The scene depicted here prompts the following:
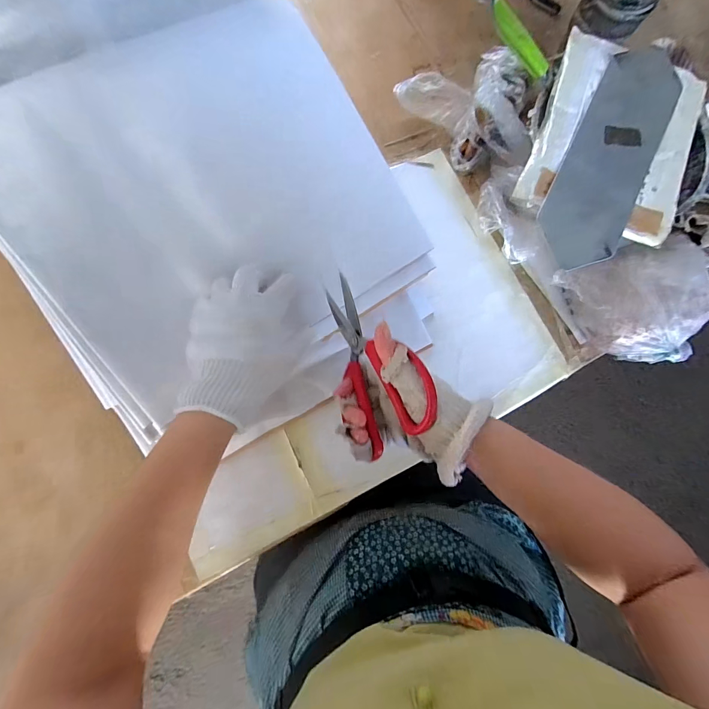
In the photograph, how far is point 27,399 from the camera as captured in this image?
435mm

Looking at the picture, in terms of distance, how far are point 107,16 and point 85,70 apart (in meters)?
0.07

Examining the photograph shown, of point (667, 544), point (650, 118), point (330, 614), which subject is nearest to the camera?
point (667, 544)

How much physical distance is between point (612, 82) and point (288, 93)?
1.282ft

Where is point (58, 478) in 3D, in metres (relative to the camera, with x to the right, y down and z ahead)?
(-0.345, 0.145, 0.419)

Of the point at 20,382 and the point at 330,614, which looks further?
the point at 20,382

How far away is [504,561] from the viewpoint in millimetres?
385

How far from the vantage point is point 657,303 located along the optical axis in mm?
403

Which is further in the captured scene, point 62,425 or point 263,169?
point 62,425

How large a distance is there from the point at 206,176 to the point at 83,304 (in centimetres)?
16.9

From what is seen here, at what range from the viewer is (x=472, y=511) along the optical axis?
459 millimetres

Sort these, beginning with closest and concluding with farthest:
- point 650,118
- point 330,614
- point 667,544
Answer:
1. point 667,544
2. point 330,614
3. point 650,118

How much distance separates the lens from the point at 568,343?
459 mm

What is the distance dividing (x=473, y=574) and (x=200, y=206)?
1.497 ft

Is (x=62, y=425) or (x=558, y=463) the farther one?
(x=62, y=425)

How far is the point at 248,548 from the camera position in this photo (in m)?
0.42

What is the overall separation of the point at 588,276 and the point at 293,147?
36.8 cm

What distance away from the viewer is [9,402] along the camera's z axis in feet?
1.41

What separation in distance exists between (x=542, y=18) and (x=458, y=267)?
431 millimetres

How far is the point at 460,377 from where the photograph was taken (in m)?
0.45

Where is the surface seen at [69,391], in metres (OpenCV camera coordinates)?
(-0.347, 0.046, 0.438)

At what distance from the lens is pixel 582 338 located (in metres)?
0.46

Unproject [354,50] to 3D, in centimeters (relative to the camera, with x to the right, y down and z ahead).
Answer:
(0.1, -43.2, 50.7)
